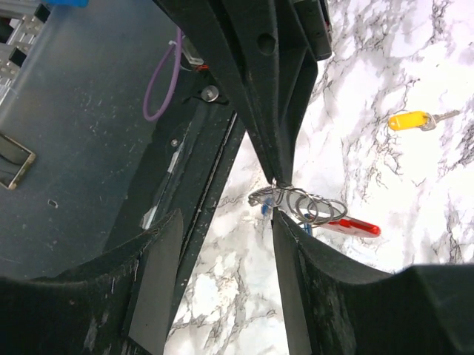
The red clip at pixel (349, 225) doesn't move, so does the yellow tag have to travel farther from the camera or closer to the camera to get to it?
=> closer
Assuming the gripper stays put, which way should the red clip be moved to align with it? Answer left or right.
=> left
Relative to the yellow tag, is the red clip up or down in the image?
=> down
